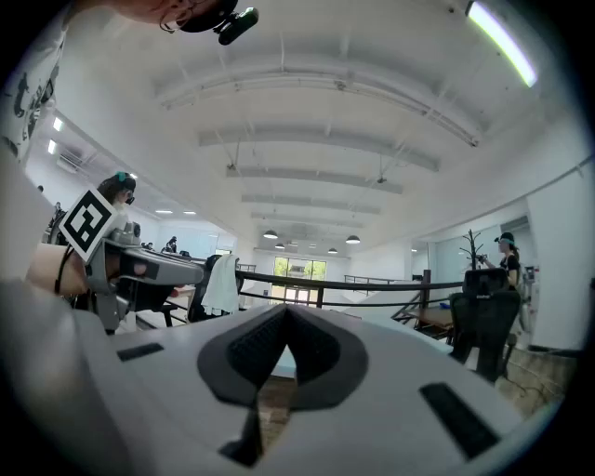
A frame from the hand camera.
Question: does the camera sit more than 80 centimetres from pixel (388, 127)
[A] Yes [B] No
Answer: A

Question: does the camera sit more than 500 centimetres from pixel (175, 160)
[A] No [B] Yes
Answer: A

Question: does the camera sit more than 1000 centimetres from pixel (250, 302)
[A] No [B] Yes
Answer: A

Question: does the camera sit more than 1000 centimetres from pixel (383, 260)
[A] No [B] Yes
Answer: A

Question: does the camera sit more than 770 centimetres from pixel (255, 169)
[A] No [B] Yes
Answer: A

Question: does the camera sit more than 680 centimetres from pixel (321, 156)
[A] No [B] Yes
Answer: A

